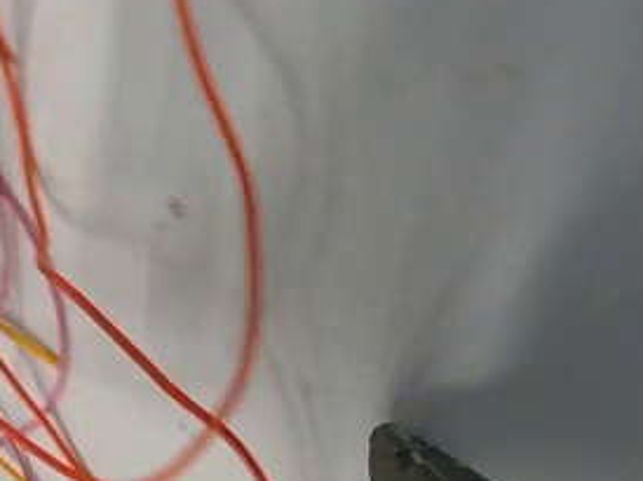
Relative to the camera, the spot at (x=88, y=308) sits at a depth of 18.1cm.
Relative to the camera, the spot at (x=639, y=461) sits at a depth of 12.9cm.
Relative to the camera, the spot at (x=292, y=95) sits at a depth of 13.9cm.
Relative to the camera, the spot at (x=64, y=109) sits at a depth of 16.5cm.
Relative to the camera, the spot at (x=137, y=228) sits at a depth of 16.6cm.
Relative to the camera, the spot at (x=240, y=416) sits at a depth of 16.8cm.
